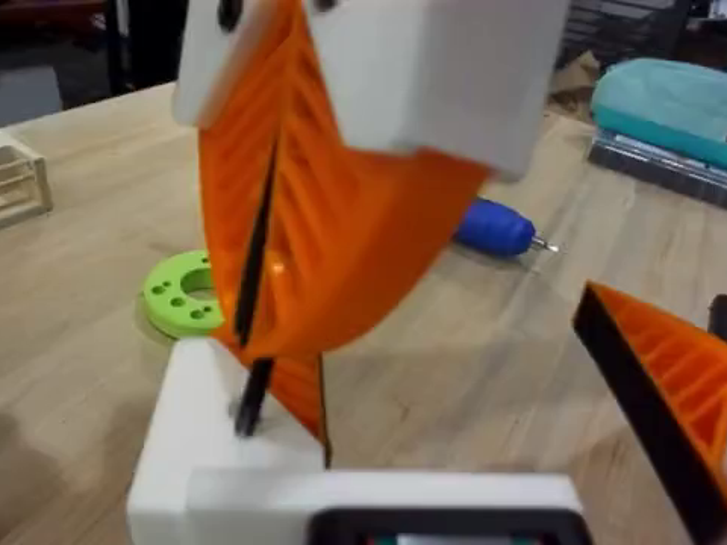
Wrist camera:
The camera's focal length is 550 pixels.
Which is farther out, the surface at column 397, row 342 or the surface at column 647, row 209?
The surface at column 647, row 209
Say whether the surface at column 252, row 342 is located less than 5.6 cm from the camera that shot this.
No
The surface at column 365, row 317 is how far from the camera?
12.9 cm
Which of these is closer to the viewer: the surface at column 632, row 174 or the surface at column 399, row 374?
The surface at column 399, row 374
